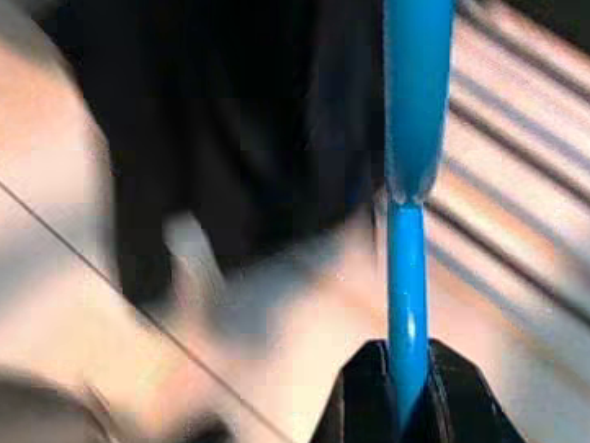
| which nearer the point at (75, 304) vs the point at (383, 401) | The point at (383, 401) |
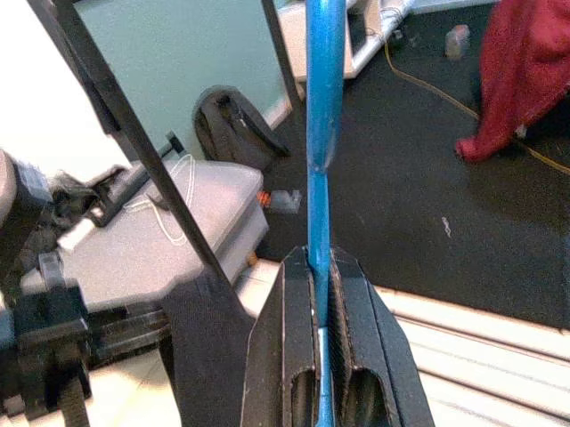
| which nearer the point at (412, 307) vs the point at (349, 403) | The point at (349, 403) |
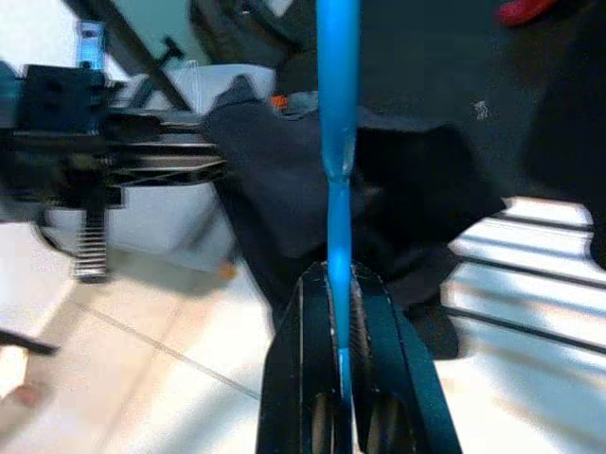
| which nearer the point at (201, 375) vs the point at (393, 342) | The point at (393, 342) |
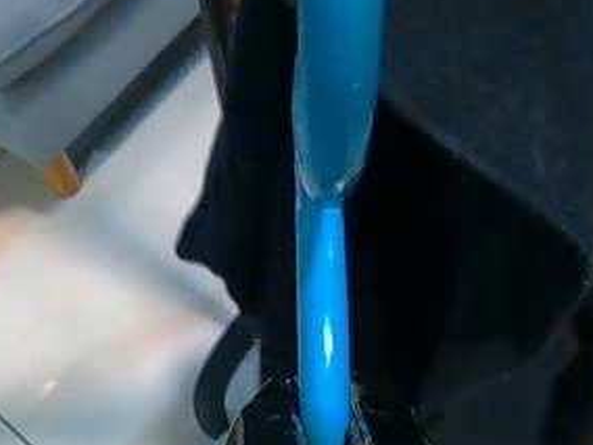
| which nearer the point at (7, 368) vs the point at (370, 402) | The point at (370, 402) |
